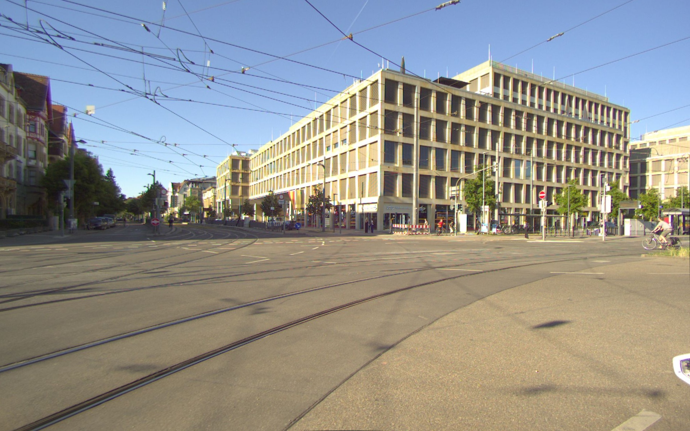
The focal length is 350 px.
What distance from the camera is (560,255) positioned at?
14.6 meters

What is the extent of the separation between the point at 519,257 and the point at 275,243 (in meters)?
11.2

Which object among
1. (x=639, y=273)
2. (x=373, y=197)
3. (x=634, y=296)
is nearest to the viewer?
(x=634, y=296)

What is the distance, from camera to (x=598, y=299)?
6660 millimetres

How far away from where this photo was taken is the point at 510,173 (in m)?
55.4

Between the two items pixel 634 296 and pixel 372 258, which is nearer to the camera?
pixel 634 296

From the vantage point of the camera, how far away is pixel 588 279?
8935 millimetres

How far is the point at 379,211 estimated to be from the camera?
43752mm

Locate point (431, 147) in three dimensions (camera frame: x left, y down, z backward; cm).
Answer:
(-1122, -911, -4762)

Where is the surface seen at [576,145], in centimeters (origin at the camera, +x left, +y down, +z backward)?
(-4180, -1273, -6445)

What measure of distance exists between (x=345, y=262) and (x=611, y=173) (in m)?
78.8

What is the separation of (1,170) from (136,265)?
4197 centimetres

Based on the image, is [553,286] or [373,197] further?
[373,197]

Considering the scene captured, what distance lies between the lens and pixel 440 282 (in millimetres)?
8095

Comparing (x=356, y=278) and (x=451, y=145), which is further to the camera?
(x=451, y=145)

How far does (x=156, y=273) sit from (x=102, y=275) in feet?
3.95

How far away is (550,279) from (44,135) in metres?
76.6

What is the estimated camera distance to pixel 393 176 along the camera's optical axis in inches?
1769

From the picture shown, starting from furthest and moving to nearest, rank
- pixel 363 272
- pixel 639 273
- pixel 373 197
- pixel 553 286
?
pixel 373 197
pixel 639 273
pixel 363 272
pixel 553 286

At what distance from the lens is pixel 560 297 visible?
6820 millimetres

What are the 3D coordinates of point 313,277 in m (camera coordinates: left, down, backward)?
(0.81, 1.34, -8.36)

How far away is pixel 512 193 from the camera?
55802 millimetres

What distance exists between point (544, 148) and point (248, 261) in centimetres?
6173
